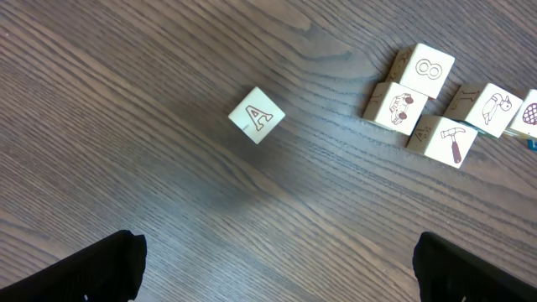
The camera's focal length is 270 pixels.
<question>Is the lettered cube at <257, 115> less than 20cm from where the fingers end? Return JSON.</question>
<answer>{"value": true}</answer>
